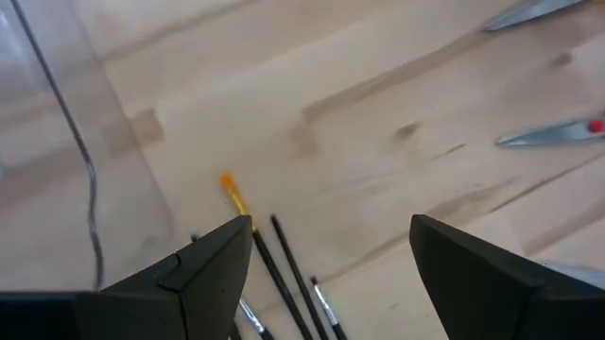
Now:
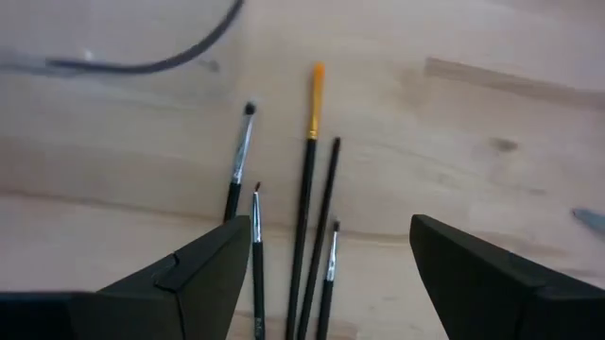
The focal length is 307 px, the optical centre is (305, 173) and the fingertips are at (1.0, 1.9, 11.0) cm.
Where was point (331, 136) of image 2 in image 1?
[266, 217]
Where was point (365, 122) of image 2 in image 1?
[285, 190]
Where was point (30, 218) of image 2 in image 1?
out of view
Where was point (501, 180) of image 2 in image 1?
[419, 160]
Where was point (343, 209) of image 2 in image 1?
[311, 264]
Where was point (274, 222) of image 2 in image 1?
[265, 307]
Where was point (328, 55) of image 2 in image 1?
[226, 160]
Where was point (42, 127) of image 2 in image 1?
out of view
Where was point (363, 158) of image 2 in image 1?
[300, 216]
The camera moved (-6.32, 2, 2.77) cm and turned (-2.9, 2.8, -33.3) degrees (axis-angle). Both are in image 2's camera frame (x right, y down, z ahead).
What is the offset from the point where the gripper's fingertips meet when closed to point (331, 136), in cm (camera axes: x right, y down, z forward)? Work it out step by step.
Match in image 1: (266, 217)
Lens distortion: small
With the camera's turn undone = (266, 217) rotated by (2.9, -2.8, 33.3) degrees = (238, 169)
Disparity in x = 238 - 331 = -93 px
Pixels from centre = 238 - 305 = -67 px
Depth = (focal length * move right - pixels from centre * move ahead) / disparity = (307 * (-6.32) - (-67) * 2.77) / (-93) = (-1940.24 - (-185.59)) / (-93) = -1754.65 / (-93) = 18.9 cm
Right of the camera = (x - centre x) * depth / focal length = (331 - 305) * 18.9 / 307 = 1.6 cm
Down from the camera = (y - centre y) * depth / focal length = (136 - 173) * 18.9 / 307 = -2.3 cm
From the fingertips = (right, down, depth) - fingertips = (1.6, -2.3, 18.9) - (1.0, 1.9, 11.0) = (0.6, -4.2, 7.9) cm
Between the fingers? no
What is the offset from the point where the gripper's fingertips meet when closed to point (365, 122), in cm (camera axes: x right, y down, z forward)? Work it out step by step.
Match in image 1: (285, 190)
Lens distortion: small
With the camera's turn undone = (285, 190) rotated by (2.9, -2.8, 33.3) degrees = (269, 157)
Disparity in x = 269 - 365 = -96 px
Pixels from centre = 269 - 305 = -36 px
Depth = (focal length * move right - pixels from centre * move ahead) / disparity = (307 * (-6.32) - (-36) * 2.77) / (-96) = (-1940.24 - (-99.72)) / (-96) = -1840.52 / (-96) = 19.2 cm
Right of the camera = (x - centre x) * depth / focal length = (365 - 305) * 19.2 / 307 = 3.8 cm
Down from the camera = (y - centre y) * depth / focal length = (122 - 173) * 19.2 / 307 = -3.2 cm
From the fingertips = (right, down, depth) - fingertips = (3.8, -3.2, 19.2) - (1.0, 1.9, 11.0) = (2.8, -5.1, 8.2) cm
Between the fingers? no
